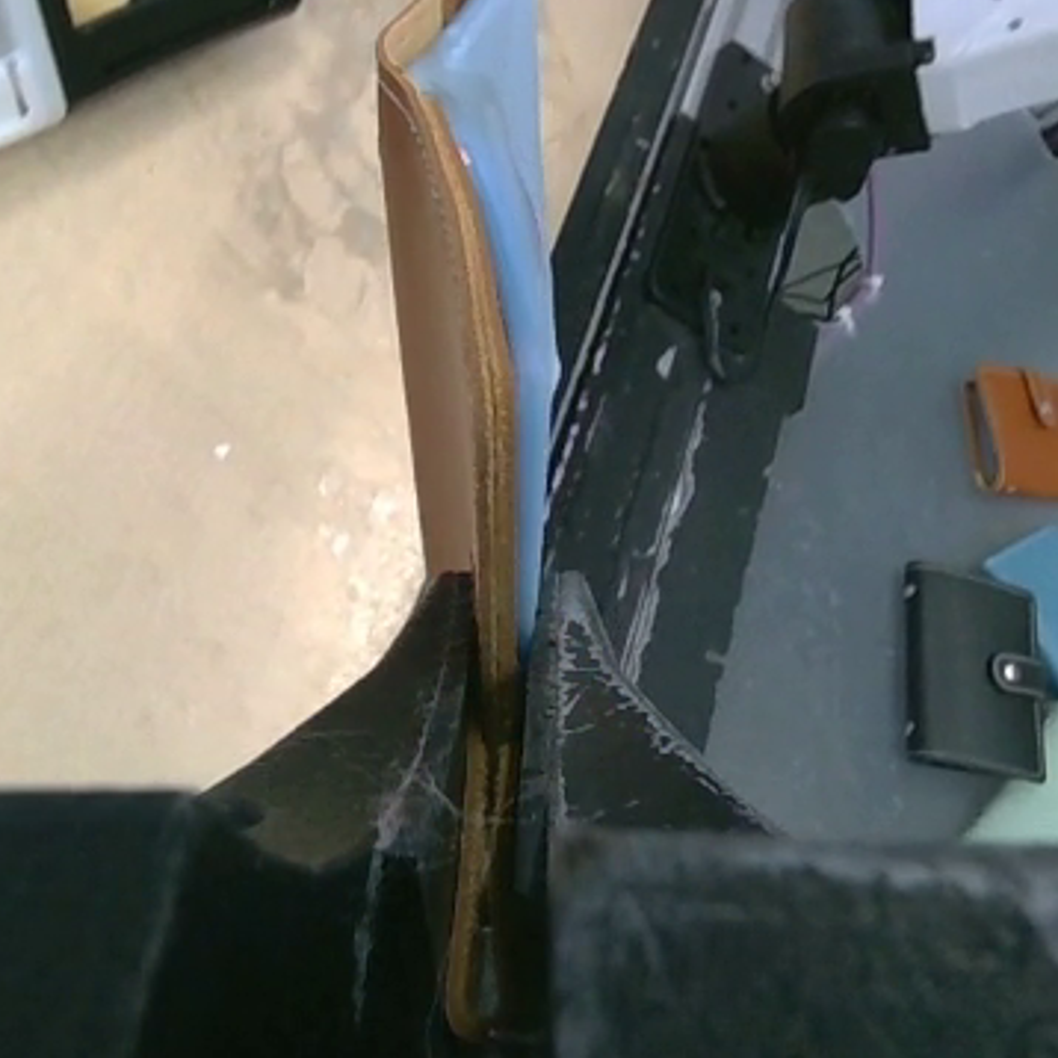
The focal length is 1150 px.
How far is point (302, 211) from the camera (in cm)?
49.8
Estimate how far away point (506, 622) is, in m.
0.12
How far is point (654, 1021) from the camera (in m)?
0.03
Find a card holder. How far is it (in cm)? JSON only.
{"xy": [976, 675], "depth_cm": 59.9}
